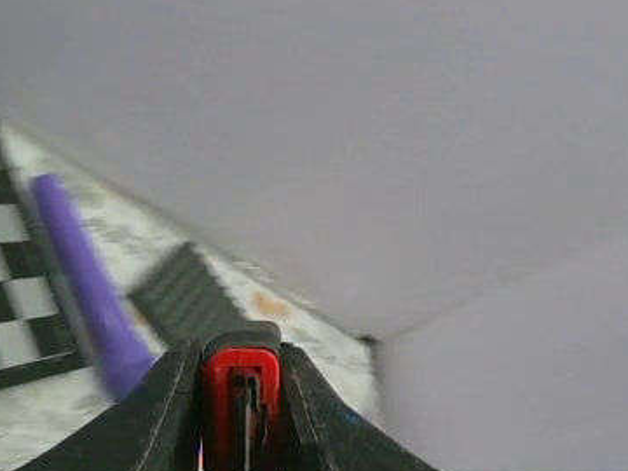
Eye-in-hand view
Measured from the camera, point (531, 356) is 96 cm away.
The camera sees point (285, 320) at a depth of 91 cm.
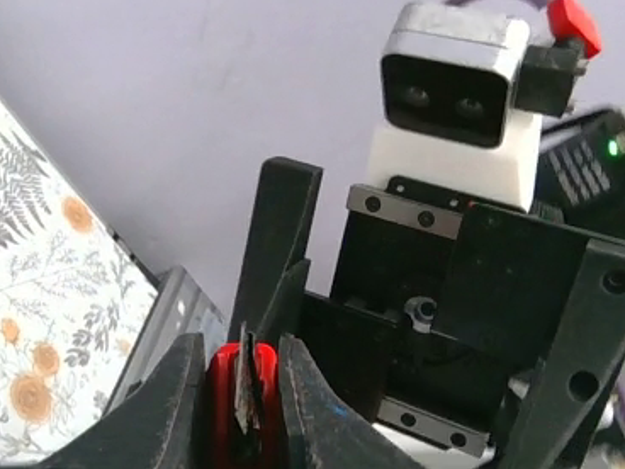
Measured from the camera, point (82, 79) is 65 cm away.
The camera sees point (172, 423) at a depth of 9 cm.
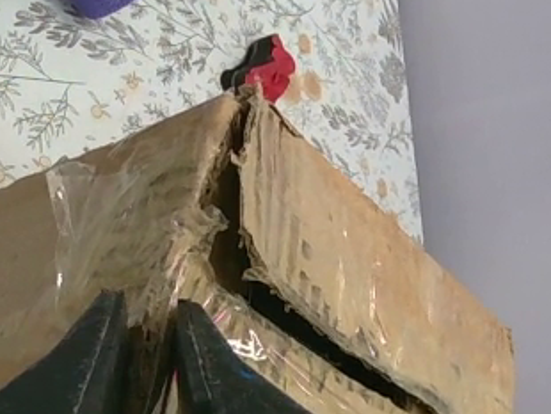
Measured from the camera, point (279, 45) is 58 cm away.
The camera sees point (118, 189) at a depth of 18 cm.
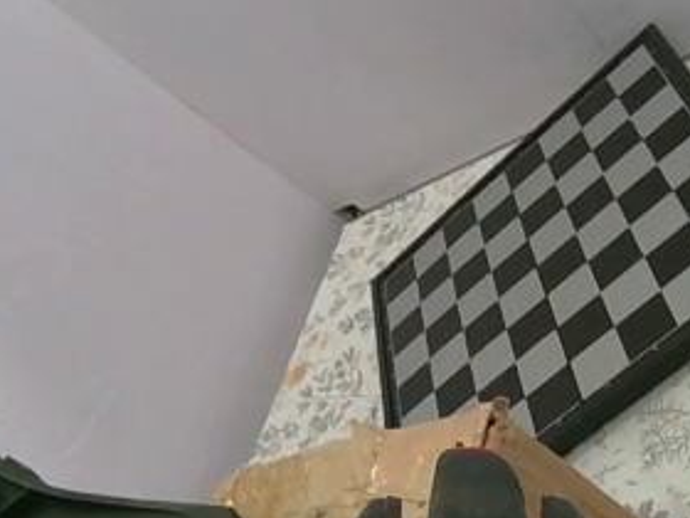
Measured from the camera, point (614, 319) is 57 cm away.
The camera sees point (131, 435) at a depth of 89 cm.
